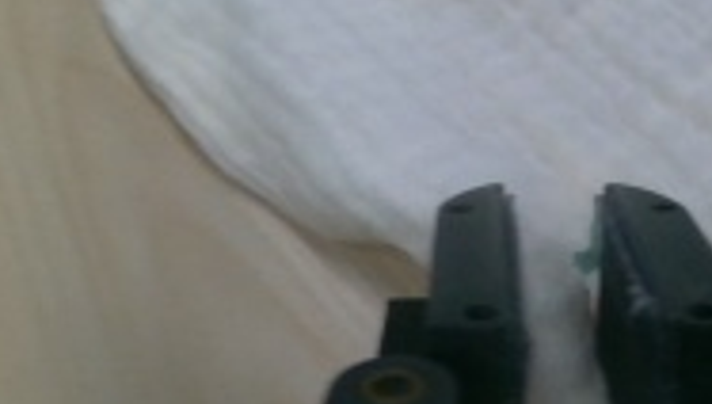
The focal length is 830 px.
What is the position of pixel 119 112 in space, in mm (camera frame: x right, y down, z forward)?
(-40, -16, 151)

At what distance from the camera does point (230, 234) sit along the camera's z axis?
134 millimetres

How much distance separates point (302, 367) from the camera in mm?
121

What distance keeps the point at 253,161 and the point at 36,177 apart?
0.038m

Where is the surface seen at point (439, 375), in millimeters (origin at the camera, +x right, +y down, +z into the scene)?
(7, 15, 70)

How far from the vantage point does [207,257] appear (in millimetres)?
133

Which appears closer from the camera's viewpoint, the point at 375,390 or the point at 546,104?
the point at 375,390

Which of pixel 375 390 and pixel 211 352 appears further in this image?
pixel 211 352

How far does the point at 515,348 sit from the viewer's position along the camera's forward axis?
74 millimetres

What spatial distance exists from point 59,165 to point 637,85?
98 millimetres

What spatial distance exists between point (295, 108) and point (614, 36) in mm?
56

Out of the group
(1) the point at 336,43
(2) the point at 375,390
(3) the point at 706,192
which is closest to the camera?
(2) the point at 375,390

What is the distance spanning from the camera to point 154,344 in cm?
12.8

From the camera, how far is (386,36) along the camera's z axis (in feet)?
0.484

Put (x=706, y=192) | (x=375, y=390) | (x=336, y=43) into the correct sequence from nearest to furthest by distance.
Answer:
(x=375, y=390), (x=706, y=192), (x=336, y=43)

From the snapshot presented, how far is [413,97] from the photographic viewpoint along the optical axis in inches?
5.48

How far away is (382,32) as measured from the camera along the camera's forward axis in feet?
0.485

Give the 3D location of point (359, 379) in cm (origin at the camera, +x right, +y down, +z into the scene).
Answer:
(0.1, 1.5, 7.1)

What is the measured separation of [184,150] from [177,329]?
0.032 metres

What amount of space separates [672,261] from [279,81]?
83mm

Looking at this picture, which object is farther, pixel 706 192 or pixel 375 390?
pixel 706 192

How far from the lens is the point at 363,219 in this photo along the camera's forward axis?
12.8cm

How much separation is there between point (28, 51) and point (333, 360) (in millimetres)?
87
